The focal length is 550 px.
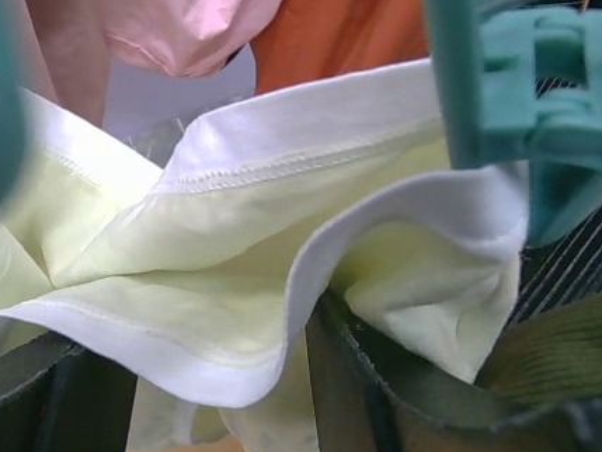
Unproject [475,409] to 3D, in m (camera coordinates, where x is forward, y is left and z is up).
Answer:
(0.070, -0.021, -0.023)

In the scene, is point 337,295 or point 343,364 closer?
point 343,364

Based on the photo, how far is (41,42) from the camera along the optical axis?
346 mm

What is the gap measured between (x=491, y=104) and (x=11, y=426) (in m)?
0.079

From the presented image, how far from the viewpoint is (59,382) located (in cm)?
8.1

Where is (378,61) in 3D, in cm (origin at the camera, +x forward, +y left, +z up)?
(39.8, -5.4, 11.7)

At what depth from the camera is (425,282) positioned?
0.112 metres

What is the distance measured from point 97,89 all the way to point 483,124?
37.4 centimetres

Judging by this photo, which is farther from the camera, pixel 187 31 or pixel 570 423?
pixel 187 31

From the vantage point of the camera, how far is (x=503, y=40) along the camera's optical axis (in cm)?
8.4

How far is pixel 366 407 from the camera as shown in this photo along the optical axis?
0.249ft

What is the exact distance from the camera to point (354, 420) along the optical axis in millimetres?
85

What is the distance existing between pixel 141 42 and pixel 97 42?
0.031 meters

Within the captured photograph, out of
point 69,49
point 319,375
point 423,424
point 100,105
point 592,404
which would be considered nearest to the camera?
point 592,404

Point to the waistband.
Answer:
(284,136)

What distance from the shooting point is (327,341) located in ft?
0.369

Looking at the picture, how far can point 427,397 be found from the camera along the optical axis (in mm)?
76

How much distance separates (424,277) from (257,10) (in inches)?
14.05
